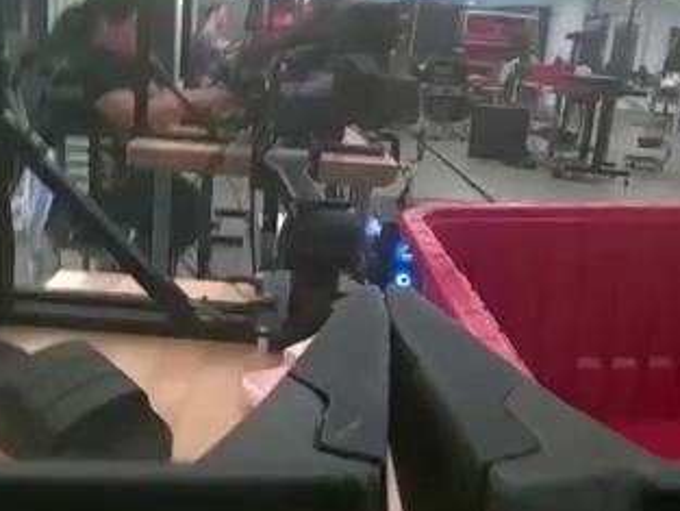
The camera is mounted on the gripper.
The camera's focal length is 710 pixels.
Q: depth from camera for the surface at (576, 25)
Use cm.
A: 570.9 cm
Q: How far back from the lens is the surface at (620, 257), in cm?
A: 61.8 cm
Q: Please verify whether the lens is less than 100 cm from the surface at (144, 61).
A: no
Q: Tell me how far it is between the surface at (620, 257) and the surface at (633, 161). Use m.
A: 5.653 m
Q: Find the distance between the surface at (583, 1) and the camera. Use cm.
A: 565.6 cm
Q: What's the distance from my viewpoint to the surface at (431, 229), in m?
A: 0.589 m
